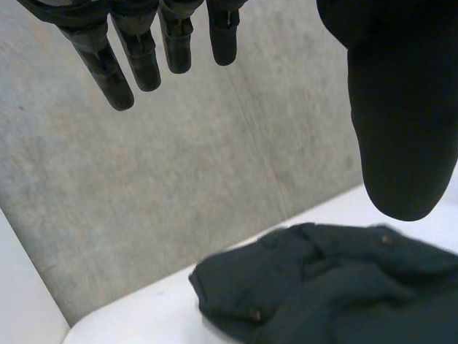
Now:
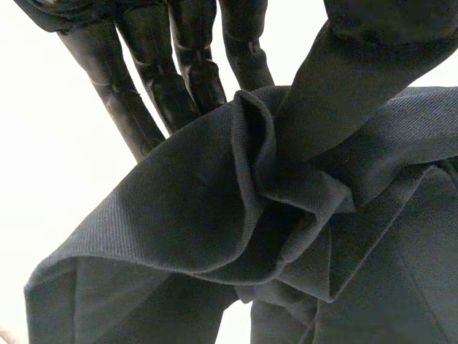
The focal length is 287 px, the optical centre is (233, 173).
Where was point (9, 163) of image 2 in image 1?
[58, 70]
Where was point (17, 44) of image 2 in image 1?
out of view
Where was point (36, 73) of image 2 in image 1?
out of view
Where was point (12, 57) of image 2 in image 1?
out of view
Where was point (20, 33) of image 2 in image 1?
out of view
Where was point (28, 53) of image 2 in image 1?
out of view
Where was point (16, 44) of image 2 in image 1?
out of view
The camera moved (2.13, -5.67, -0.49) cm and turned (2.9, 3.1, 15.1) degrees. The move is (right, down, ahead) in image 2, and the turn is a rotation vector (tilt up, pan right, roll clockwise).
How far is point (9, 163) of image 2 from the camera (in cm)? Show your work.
Match in image 1: (58, 70)
Lens distortion: small
Without the rotation = (58, 70) rotated by (-2.9, -3.1, -15.1) degrees = (19, 134)
Shift in y = 134 - 163 = -29 px
Pixels from centre = 134 - 173 = -39 px
Depth = (focal length * move down - pixels from centre * move ahead) / shift = (287 * (-5.67) - (-39) * (-0.49)) / (-29) = (-1627.29 - 19.11) / (-29) = -1646.4 / (-29) = 56.8 cm
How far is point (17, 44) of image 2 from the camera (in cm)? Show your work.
Match in image 1: out of view, so can't triangulate
Depth by eye ~ 57.7 cm
